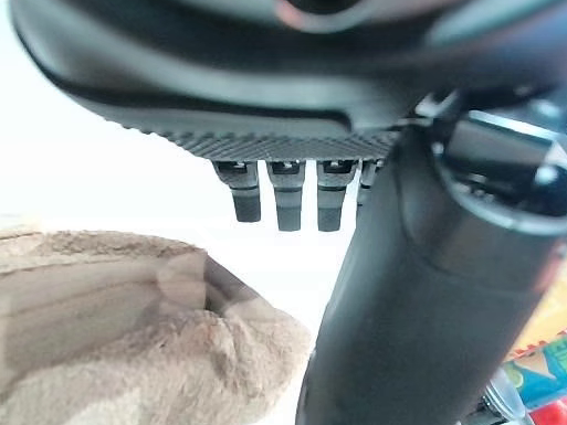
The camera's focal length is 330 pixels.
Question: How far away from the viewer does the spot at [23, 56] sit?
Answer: Somewhere near 21.8 cm.

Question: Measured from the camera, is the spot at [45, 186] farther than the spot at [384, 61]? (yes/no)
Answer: yes

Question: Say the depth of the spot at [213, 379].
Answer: 13.9 cm from the camera.

